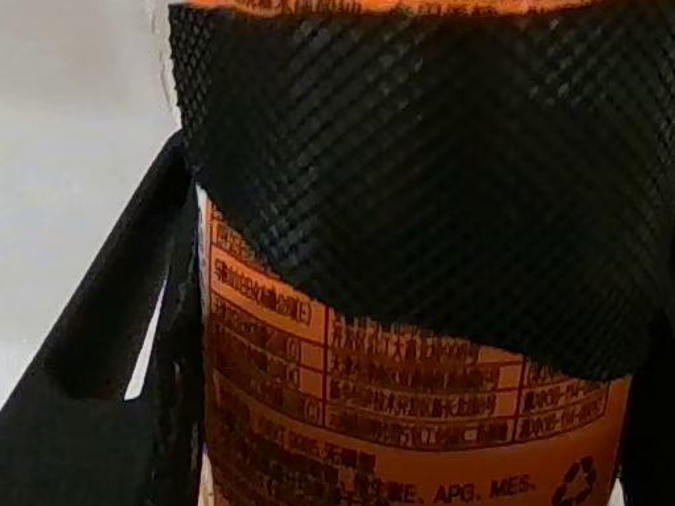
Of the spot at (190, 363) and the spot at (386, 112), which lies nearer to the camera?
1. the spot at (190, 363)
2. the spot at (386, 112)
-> 2. the spot at (386, 112)
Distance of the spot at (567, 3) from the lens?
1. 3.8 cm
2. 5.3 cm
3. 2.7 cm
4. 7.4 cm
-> 4. 7.4 cm
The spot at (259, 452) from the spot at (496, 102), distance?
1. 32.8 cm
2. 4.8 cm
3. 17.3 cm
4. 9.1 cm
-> 2. 4.8 cm
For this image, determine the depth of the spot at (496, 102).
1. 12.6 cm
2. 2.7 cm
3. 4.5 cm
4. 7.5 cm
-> 4. 7.5 cm
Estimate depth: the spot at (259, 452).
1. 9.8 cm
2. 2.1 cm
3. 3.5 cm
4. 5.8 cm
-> 1. 9.8 cm
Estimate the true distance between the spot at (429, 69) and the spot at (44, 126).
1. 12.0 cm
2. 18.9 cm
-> 2. 18.9 cm
